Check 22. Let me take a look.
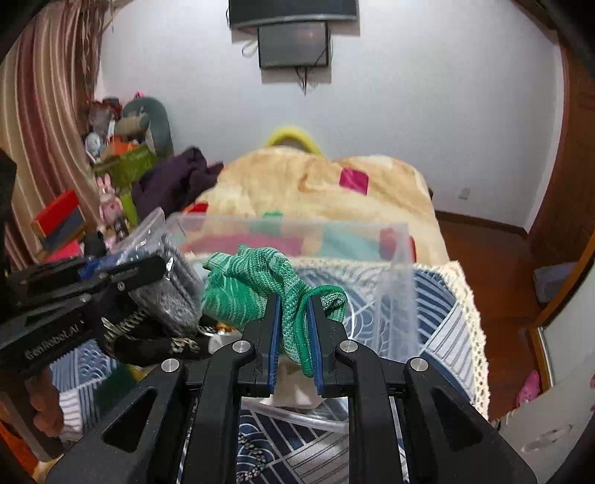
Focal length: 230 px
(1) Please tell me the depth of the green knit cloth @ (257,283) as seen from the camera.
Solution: 12.8 cm
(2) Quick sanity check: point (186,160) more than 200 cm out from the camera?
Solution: nope
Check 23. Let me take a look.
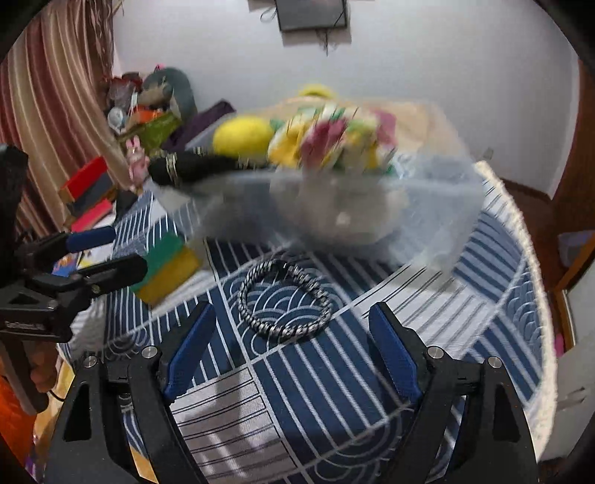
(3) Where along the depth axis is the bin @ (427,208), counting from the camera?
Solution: 10.1 cm
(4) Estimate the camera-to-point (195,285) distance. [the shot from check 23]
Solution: 18.0 cm
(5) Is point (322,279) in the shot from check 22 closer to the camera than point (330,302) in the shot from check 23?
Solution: nope
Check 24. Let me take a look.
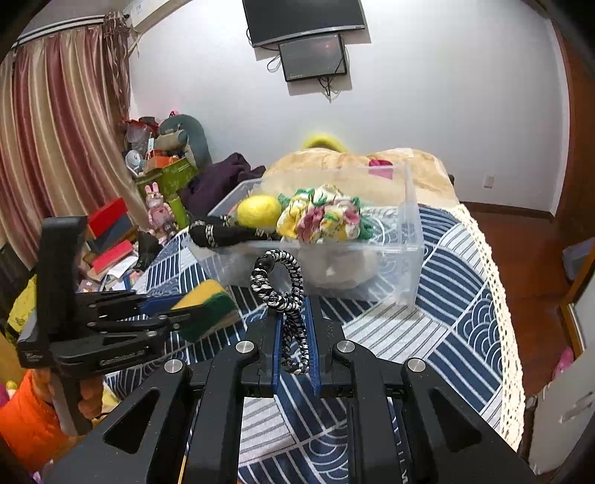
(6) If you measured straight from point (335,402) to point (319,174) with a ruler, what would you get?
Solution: 26.8 cm
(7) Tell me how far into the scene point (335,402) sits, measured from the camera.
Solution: 14.2 cm
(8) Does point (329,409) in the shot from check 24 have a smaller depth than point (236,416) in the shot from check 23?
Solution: nope
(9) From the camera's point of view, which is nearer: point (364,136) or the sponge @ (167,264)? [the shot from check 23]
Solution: point (364,136)
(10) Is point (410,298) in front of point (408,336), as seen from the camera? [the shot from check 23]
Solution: nope
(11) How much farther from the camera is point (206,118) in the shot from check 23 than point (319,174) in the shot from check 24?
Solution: 33.7 cm
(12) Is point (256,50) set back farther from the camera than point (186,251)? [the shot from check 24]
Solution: yep
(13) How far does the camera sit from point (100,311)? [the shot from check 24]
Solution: 14.5 cm
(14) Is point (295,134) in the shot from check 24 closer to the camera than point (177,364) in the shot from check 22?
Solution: nope
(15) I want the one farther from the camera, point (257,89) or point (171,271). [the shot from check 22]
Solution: point (257,89)
